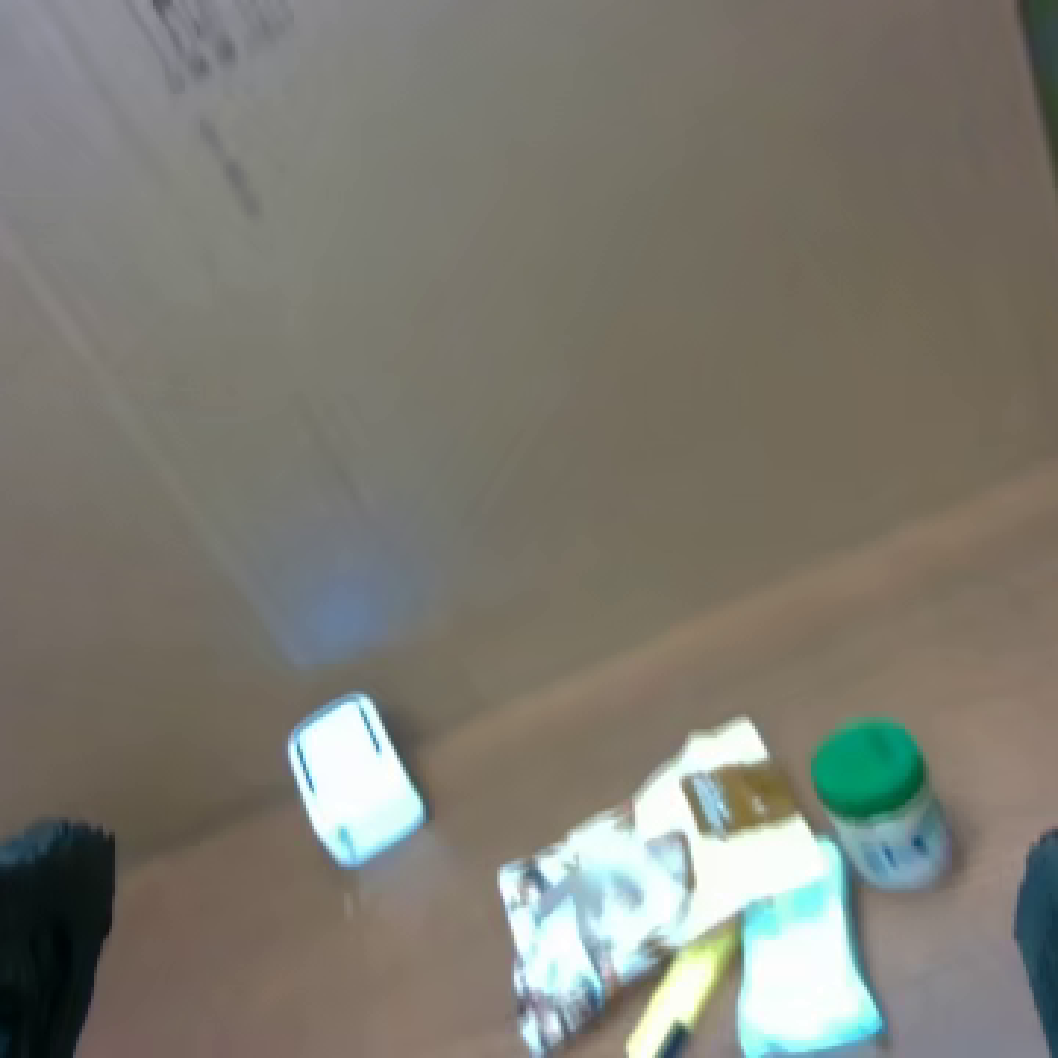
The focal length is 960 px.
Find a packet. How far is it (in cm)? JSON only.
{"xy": [697, 850], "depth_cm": 58.2}
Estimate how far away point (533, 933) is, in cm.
65.2
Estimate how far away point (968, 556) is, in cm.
81.4
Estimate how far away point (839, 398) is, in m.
0.855
